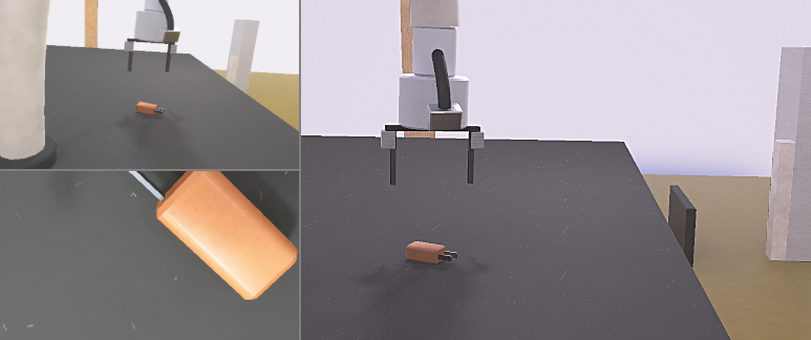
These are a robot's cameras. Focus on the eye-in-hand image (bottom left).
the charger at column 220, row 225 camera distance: 14.6 cm
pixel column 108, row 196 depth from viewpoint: 16.3 cm
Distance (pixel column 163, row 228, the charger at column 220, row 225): 2.6 cm
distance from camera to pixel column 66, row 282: 17.3 cm
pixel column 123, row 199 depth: 16.3 cm
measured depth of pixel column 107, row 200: 16.4 cm
